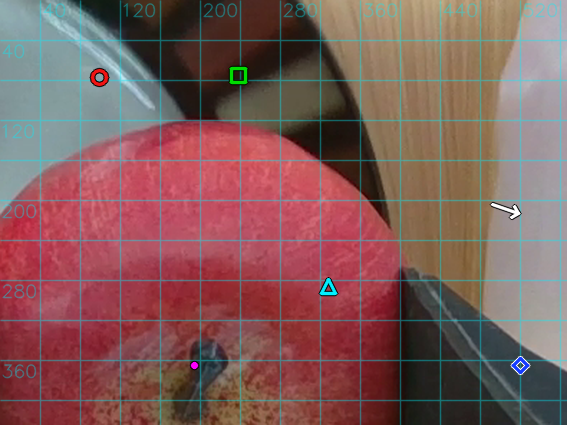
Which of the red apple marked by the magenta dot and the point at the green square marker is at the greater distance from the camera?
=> the point at the green square marker
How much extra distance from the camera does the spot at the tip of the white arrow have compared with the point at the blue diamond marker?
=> 13.3 cm
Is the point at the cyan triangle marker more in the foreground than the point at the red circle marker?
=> yes
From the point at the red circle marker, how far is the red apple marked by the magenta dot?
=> 9.3 cm
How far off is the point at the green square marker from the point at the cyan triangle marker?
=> 7.9 cm
